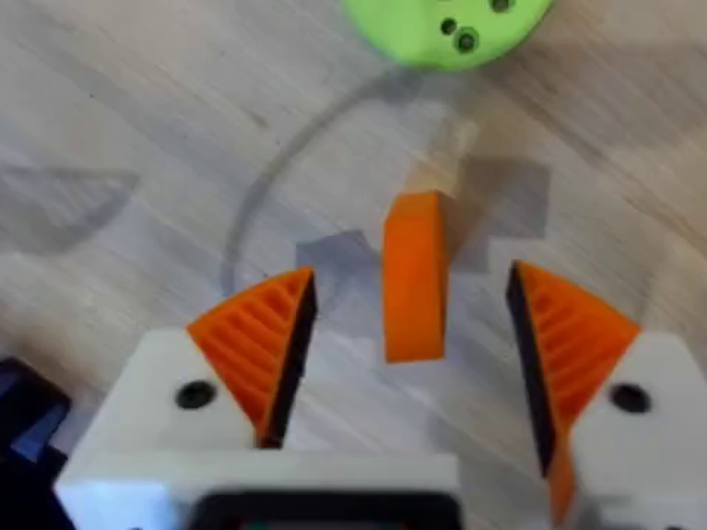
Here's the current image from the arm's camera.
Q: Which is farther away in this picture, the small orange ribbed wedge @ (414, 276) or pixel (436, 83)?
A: pixel (436, 83)
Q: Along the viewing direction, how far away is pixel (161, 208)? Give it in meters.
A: 0.274 meters
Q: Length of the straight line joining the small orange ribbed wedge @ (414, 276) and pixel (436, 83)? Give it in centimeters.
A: 10.2 centimeters
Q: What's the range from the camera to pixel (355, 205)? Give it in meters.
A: 0.256 meters
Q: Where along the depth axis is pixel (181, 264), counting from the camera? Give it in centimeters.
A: 28.2 centimeters
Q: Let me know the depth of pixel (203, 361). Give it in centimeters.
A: 16.4 centimeters
